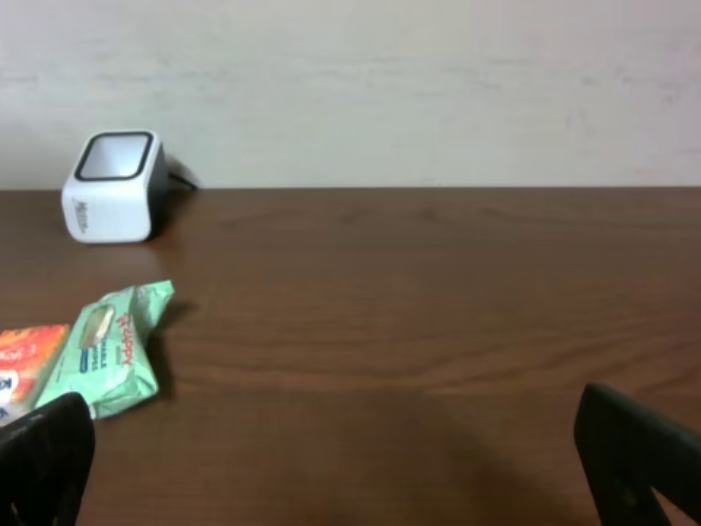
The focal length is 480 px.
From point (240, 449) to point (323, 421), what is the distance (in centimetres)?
5.2

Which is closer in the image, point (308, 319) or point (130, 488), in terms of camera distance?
point (130, 488)

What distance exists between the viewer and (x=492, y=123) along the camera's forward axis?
56.5 cm

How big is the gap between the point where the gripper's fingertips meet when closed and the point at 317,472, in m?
0.184

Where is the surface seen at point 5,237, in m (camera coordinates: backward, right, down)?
(-0.500, -0.382, -0.028)

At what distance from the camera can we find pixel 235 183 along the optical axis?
0.598 metres

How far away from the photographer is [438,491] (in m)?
0.251

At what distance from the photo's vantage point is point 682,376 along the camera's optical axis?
0.324m

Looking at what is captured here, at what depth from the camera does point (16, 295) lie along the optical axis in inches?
15.95

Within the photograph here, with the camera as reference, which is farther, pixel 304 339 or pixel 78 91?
pixel 78 91

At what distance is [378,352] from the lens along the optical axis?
342 millimetres

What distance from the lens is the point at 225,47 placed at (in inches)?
20.33

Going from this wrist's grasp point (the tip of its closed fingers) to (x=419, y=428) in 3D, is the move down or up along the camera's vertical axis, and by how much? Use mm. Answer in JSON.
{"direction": "down", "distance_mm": 65}

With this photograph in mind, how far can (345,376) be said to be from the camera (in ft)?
1.061

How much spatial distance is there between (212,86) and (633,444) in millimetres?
553

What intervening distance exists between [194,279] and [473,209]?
0.316m

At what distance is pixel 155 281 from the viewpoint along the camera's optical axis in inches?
16.73

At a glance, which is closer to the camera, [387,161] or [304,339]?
[304,339]

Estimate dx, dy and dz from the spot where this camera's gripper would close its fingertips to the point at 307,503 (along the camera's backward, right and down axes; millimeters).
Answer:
(-150, -17, 90)

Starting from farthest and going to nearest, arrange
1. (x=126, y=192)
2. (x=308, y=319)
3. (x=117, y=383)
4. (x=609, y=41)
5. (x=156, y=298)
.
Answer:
(x=609, y=41), (x=126, y=192), (x=308, y=319), (x=156, y=298), (x=117, y=383)

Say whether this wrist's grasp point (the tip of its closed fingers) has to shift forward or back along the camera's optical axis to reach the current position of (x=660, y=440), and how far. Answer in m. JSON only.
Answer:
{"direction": "back", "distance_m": 0.018}

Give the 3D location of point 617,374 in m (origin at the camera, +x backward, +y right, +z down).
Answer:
(-0.325, 0.178, 0.075)

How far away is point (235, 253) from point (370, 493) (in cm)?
28.1

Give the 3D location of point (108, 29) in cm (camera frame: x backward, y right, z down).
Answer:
(-50.5, -26.7, -25.7)

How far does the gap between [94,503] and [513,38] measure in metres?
0.558

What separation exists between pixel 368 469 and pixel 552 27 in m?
0.491

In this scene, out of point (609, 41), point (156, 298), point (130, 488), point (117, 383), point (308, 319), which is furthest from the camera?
point (609, 41)
